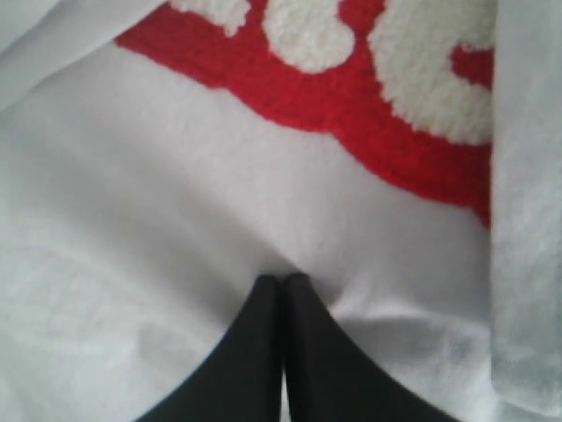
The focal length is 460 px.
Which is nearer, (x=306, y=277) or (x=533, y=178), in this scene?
(x=533, y=178)

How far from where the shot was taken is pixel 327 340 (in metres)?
0.084

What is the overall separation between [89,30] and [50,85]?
1.6 centimetres

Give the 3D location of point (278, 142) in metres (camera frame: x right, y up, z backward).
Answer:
(-0.001, 0.014, -0.091)

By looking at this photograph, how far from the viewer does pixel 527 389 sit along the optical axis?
95 millimetres

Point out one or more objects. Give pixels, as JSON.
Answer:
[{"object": "red chest band", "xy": [359, 132]}]

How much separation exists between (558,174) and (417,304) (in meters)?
0.037

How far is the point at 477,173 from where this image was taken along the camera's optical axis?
84 mm

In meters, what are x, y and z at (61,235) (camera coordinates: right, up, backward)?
(-0.053, -0.006, -0.112)

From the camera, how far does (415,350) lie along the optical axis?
0.103 m

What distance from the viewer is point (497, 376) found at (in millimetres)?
98

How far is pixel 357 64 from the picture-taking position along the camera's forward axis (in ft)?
0.268

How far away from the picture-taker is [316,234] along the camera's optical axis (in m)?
0.098

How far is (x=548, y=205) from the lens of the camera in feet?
0.264

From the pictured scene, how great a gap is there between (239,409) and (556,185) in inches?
2.48

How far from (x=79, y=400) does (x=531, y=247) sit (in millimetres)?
125

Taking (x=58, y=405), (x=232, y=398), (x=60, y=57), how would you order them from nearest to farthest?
(x=232, y=398), (x=60, y=57), (x=58, y=405)

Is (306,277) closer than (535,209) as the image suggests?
No
